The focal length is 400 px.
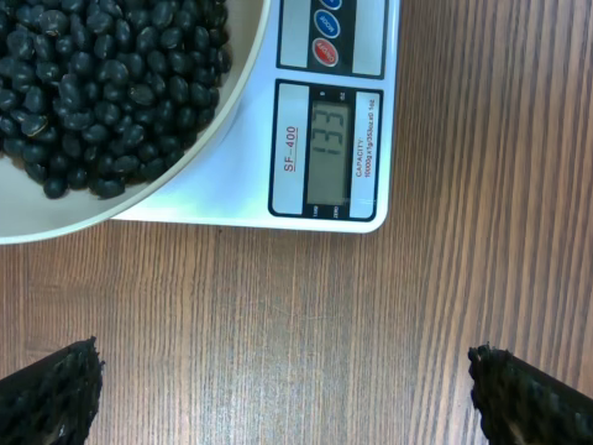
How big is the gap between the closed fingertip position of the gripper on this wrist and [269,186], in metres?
0.117

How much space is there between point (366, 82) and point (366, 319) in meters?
0.127

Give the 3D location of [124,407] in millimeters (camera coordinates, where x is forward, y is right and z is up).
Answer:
(222, -96, -103)

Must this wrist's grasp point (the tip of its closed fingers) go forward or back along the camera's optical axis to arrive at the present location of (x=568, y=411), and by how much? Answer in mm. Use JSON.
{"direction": "back", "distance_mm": 28}

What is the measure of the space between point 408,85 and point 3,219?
0.197 m

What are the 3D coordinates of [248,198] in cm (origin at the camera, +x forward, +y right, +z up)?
(19.8, -2.3, 1.2)

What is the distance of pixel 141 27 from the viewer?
0.162m

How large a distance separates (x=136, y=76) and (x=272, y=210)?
84 mm

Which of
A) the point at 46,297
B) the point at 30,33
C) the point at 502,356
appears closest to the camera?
the point at 502,356

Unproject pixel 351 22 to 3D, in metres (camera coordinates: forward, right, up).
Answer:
(0.202, 0.028, 0.101)

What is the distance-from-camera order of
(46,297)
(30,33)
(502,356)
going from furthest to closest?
(46,297) > (30,33) > (502,356)

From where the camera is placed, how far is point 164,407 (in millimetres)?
222

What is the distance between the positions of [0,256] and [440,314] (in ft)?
0.804

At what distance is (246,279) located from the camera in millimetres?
221

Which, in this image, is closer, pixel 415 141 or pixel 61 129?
pixel 61 129

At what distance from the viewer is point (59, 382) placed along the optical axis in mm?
80

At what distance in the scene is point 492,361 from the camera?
9.2 centimetres

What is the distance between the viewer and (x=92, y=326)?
22.0 cm

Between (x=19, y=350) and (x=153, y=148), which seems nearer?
(x=153, y=148)

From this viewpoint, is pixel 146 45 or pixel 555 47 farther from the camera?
pixel 555 47

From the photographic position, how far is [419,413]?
0.743ft

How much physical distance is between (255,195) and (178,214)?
0.038 m

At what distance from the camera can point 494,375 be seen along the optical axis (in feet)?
0.300

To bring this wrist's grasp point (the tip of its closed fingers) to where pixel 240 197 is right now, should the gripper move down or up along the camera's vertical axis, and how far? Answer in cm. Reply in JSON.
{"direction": "up", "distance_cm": 4.6}

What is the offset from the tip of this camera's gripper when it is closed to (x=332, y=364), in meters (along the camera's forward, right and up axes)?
(0.129, 0.021, -0.045)

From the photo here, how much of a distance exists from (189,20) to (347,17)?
0.081 metres

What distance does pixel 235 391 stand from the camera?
22.3 centimetres
